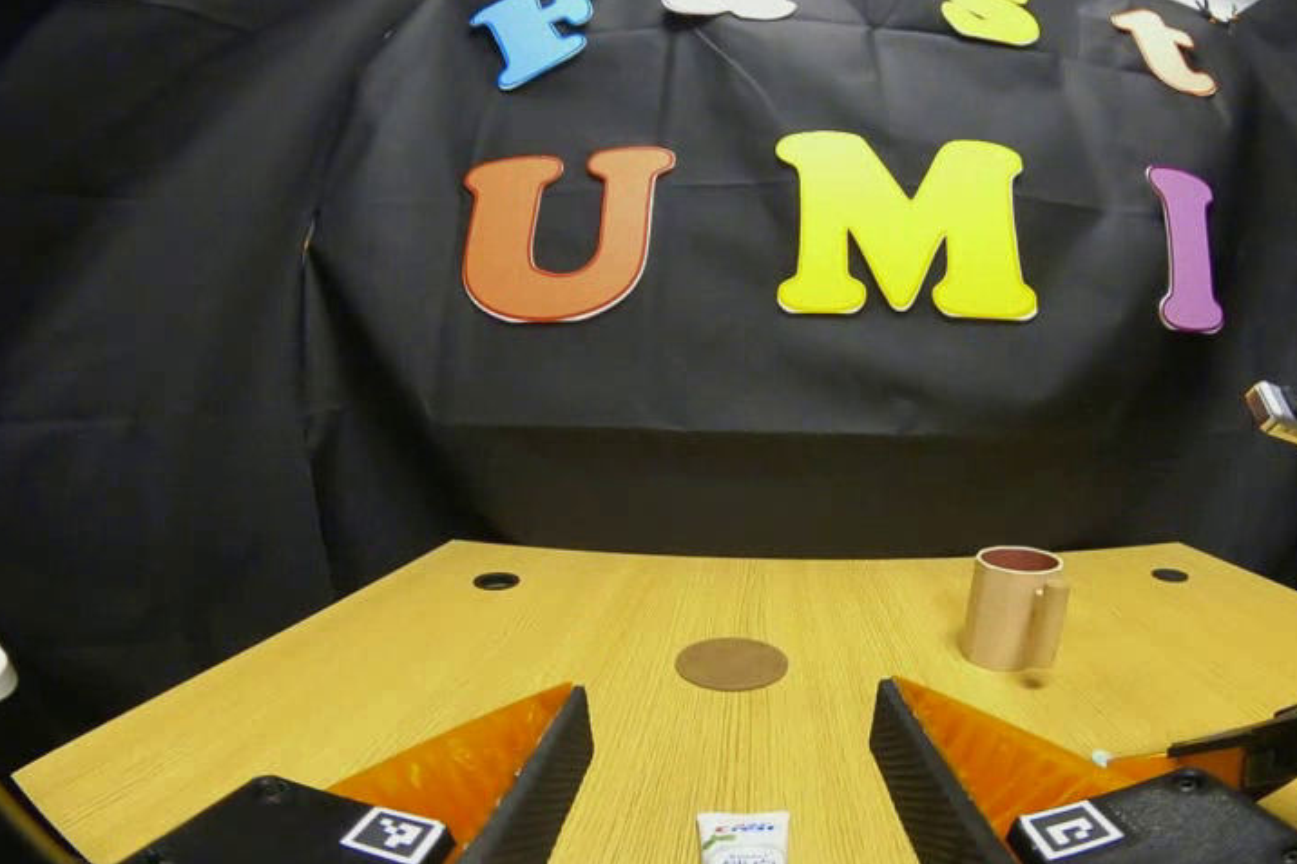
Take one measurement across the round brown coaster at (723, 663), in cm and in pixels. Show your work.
Physical span ~ 8.8 cm
Edge pixels: (676, 664), (787, 664)
Span in the image = 787 - 676 = 111 px
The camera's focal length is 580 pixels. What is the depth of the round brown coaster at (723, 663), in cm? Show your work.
Distance from the camera = focal length * physical span / span in the image = 580 * 8.8 / 111 = 46.0 cm
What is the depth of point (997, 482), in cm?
69.4
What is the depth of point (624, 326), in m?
0.685
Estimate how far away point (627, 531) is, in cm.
71.9
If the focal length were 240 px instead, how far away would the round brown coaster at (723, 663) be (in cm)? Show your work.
Distance from the camera = focal length * physical span / span in the image = 240 * 8.8 / 111 = 19.0 cm
